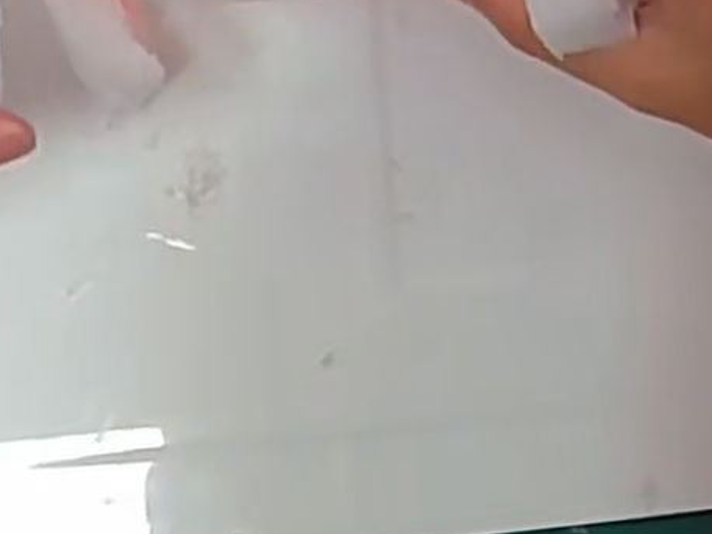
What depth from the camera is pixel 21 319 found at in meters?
0.338

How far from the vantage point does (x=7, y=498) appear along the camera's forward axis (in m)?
0.340

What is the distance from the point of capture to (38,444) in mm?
340

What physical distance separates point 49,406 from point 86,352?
0.017m

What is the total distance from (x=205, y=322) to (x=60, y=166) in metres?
0.057

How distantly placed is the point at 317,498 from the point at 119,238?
90 mm

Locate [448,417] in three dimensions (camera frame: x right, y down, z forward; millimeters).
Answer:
(27, 43, 339)

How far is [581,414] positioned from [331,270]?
83 mm

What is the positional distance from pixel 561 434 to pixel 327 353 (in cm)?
7.1

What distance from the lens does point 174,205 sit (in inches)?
13.38

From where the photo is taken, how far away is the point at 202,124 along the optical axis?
33.9 centimetres

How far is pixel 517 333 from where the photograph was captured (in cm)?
34.0

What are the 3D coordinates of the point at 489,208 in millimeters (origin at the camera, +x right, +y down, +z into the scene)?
(39, -17, 339)

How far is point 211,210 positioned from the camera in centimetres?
34.0

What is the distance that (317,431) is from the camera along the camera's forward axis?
1.107 ft

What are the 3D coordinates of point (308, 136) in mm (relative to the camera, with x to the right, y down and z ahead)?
(-12, -37, 338)

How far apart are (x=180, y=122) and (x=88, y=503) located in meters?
0.106

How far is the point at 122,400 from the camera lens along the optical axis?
1.116 ft
